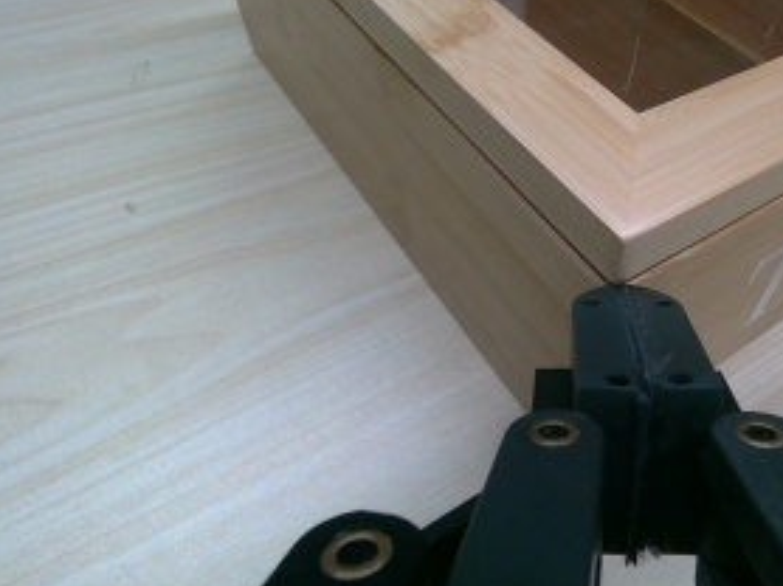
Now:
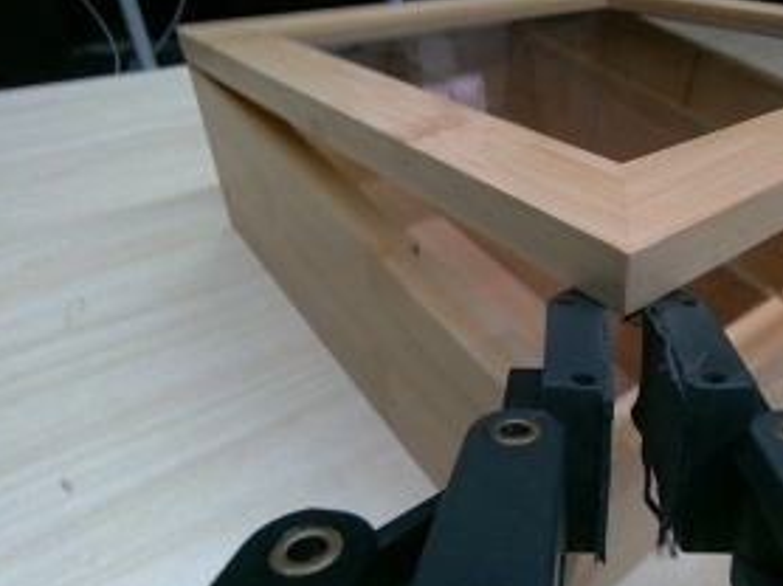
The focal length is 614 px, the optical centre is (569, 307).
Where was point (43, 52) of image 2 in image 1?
out of view
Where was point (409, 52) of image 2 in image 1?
out of view
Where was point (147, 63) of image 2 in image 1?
out of view
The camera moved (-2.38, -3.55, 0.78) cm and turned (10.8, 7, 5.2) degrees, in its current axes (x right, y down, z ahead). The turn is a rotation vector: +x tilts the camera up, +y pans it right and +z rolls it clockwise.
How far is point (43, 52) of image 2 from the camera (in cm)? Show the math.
Match in image 1: out of view, so can't triangulate
Estimated depth ≈ 144.6 cm
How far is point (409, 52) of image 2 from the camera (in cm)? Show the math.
Match in image 1: out of view, so can't triangulate
Estimated depth ≈ 25.9 cm
